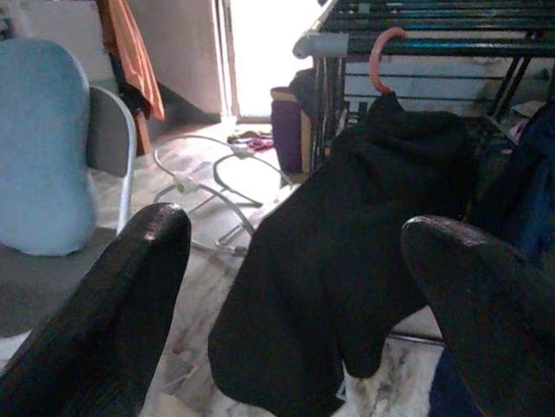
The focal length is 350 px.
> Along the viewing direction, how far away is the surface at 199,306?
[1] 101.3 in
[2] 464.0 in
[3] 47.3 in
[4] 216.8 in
[3]
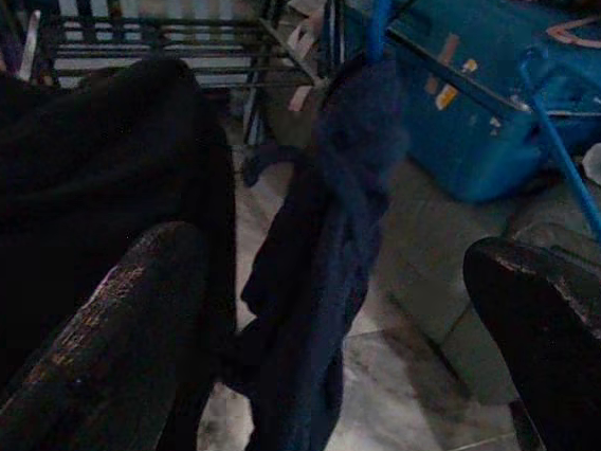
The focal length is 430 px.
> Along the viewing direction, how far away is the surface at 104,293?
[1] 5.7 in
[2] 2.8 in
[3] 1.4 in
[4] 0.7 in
[2]
